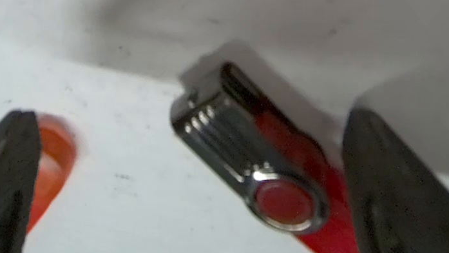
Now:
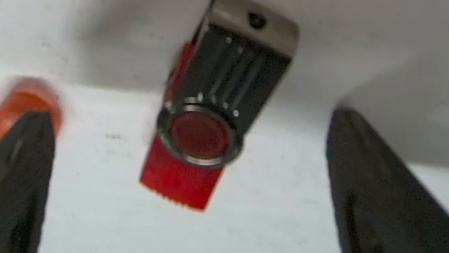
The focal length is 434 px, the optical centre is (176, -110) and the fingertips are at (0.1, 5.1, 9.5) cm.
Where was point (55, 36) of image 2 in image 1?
[77, 82]
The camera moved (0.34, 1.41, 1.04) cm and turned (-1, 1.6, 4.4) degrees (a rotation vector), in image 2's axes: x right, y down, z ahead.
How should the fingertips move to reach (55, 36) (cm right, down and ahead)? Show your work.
Match in image 1: (77, 82)
Lens distortion: small, but non-square pixels can throw off triangulation
Depth by eye ≈ 10.1 cm
Right of the camera ≈ -2.8 cm
Down from the camera ≈ 3.2 cm
Offset = (right, down, depth) − fingertips = (-2.8, 3.2, 10.1) − (0.1, 5.1, 9.5) = (-2.9, -1.9, 0.6) cm
Between the fingers? maybe
